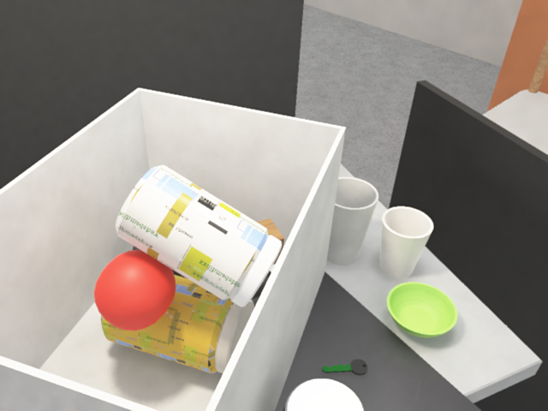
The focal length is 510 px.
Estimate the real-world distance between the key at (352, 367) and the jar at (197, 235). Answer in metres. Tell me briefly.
Estimated: 0.253 m.
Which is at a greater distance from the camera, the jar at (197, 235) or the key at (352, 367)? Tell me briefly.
Probably the key.
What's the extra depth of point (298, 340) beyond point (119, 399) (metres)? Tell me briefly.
by 0.296 m
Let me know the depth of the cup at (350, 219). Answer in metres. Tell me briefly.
Roughly 0.652 m.
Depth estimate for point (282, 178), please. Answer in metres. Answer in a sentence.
The depth is 0.632 m.
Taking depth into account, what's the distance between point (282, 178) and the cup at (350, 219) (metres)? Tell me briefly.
About 0.103 m, straight-line.
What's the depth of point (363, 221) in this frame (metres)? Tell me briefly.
Estimated at 0.659 m.
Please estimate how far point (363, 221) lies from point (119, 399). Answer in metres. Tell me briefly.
Best guess: 0.429 m.
